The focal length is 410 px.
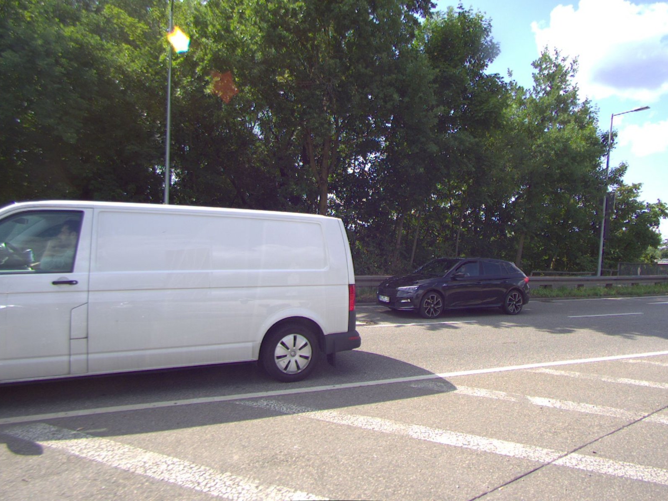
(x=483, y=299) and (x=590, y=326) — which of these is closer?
(x=590, y=326)

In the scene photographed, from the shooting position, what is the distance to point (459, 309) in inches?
426

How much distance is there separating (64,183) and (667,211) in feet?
99.3

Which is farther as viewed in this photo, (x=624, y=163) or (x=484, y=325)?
(x=624, y=163)

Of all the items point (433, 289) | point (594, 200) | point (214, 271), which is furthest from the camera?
point (594, 200)

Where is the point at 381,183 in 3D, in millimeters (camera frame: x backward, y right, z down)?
(-16487, 1904, -2582)

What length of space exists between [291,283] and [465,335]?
4.08 meters

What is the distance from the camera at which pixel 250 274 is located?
451cm

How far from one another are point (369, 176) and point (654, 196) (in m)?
17.4

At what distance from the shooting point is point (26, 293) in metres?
3.72

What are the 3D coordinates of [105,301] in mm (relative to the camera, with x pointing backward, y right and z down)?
(-3879, -2140, 460)

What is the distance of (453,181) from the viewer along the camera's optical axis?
25721 millimetres

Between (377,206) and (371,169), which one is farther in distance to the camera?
(371,169)

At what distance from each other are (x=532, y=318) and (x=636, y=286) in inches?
473

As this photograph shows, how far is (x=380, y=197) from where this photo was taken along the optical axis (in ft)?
57.9

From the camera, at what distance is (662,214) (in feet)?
79.8

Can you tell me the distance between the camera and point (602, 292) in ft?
54.3

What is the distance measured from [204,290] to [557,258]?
28938 mm

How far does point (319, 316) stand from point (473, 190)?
1276 centimetres

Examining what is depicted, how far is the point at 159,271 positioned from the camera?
13.6 ft

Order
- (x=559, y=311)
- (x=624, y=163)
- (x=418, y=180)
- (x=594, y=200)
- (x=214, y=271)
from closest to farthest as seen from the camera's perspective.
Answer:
1. (x=214, y=271)
2. (x=559, y=311)
3. (x=418, y=180)
4. (x=594, y=200)
5. (x=624, y=163)

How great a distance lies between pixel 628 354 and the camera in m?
6.26

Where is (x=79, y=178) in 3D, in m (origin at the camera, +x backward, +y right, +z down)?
(-13.59, -8.35, -2.26)
